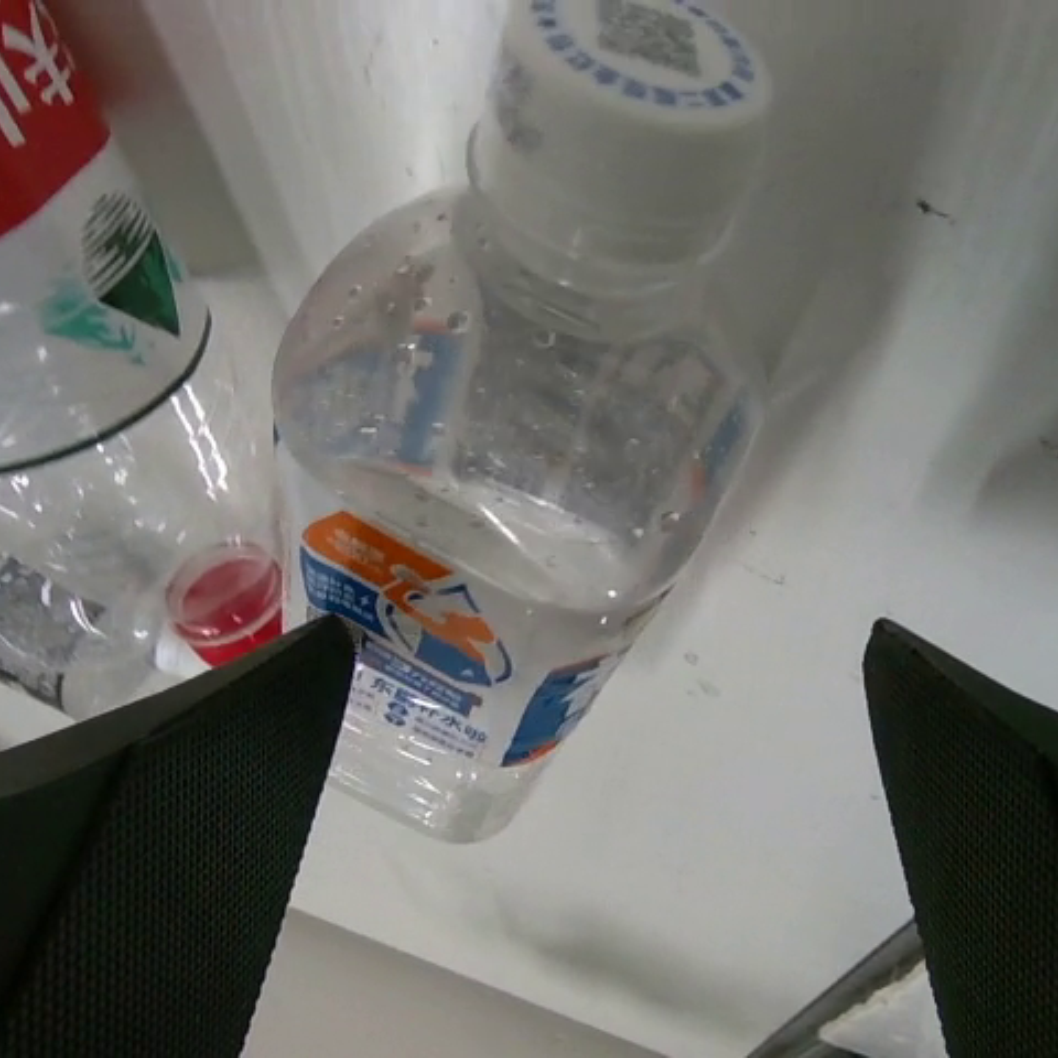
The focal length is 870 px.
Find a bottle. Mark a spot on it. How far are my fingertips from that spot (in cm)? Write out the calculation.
Where the fingertips would meet: pixel (607, 638), depth ≈ 14.9 cm
Bottle: pixel (519, 391), depth ≈ 11.7 cm
Forward = object depth - fingertip depth = 11.7 - 14.9 = -3.2 cm
Right of the fingertips ≈ -1.1 cm
Down from the fingertips ≈ -3.7 cm
Distance = √(forward² + right² + down²) = √((-3.2)² + (-1.1)² + (-3.7)²) = 5.0 cm
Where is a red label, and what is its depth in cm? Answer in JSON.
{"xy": [18, 115], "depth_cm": 12.9}
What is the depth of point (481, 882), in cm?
53.5
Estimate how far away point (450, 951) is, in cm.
77.7
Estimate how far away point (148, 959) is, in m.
0.09
